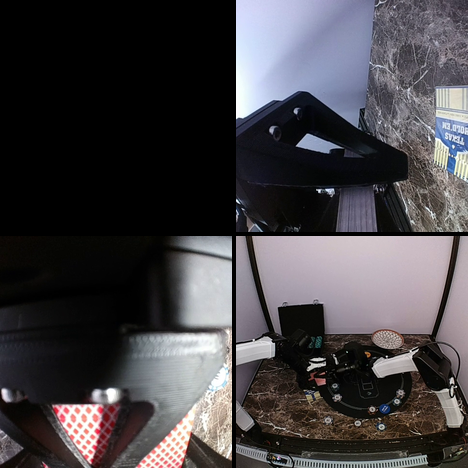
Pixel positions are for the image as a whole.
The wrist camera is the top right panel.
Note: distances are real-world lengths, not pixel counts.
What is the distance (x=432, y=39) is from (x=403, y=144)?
189 millimetres

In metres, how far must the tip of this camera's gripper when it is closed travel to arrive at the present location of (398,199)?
0.278

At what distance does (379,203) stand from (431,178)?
17.6 cm

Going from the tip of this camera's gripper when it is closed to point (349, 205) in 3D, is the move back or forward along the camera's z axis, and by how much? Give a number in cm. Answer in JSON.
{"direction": "back", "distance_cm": 2.3}

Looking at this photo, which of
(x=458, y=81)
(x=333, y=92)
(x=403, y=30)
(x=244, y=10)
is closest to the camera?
(x=458, y=81)

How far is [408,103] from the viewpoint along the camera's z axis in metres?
0.266

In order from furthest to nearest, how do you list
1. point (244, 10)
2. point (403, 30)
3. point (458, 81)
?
1. point (244, 10)
2. point (403, 30)
3. point (458, 81)

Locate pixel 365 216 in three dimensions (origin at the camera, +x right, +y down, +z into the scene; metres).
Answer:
(0.006, 0.045, 0.064)

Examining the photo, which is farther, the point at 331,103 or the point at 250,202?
the point at 331,103

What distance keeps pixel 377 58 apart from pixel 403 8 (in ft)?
0.537

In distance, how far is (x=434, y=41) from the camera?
18.1 centimetres

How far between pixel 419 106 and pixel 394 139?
0.114 m

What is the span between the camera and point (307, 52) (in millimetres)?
450

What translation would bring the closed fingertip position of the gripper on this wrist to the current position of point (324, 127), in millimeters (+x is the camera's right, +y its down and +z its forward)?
(-19, -45, 2)

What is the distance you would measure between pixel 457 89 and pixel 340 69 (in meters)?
0.408

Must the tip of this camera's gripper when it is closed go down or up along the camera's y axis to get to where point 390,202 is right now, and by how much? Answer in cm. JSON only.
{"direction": "down", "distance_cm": 15.9}

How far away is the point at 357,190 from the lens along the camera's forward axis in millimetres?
76

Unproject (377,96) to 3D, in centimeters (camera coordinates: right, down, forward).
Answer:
(6.5, -4.9, 41.0)

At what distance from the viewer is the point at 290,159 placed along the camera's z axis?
0.057 metres

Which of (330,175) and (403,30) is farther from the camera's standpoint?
(403,30)

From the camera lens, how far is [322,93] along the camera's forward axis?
1.753 ft

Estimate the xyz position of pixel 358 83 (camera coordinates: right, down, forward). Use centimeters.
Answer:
(2.1, -10.7, 53.6)

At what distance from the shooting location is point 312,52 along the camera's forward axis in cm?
45.4

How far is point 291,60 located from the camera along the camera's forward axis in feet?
1.487

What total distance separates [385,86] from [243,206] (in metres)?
0.340

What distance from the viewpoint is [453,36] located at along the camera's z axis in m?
0.146

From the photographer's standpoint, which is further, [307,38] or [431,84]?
[307,38]
